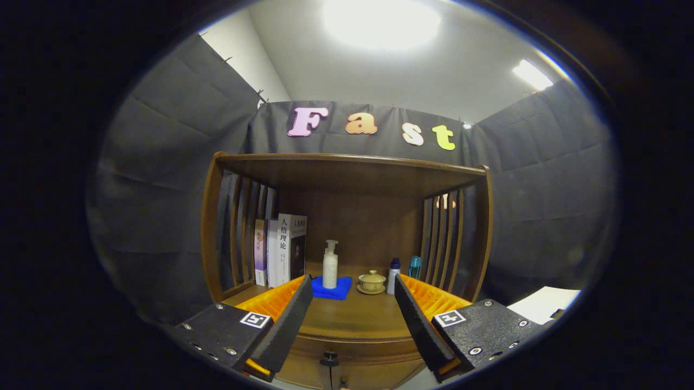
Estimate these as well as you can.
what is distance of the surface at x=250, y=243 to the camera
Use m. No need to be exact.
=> Approximately 0.43 m
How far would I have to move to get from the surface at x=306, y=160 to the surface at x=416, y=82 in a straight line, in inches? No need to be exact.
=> Approximately 94 in
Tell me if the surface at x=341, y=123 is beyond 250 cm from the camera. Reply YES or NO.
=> NO
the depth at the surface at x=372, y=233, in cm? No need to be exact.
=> Approximately 60 cm
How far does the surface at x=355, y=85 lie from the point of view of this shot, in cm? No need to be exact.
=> Approximately 201 cm
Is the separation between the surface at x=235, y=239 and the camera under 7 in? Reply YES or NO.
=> NO
